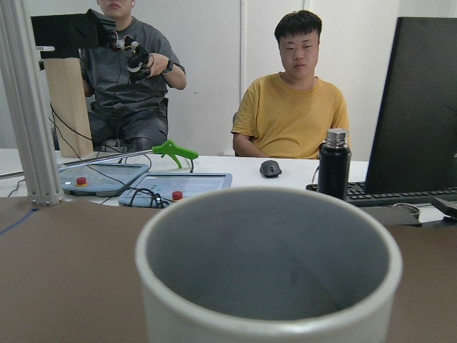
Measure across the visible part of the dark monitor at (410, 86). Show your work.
Real size ≈ 32.1 cm
Opposite edges: (410, 17), (410, 191)
Size in the image = 191 - 17 = 174 px
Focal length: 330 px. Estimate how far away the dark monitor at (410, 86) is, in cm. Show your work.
Distance from the camera = focal length · real size / size in the image = 330 · 32.1 / 174 = 60.9 cm
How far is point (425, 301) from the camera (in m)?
0.417
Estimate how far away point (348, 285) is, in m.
0.126
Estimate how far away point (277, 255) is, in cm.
14.6
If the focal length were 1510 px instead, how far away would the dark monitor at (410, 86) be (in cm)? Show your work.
Distance from the camera = focal length · real size / size in the image = 1510 · 32.1 / 174 = 278.6 cm
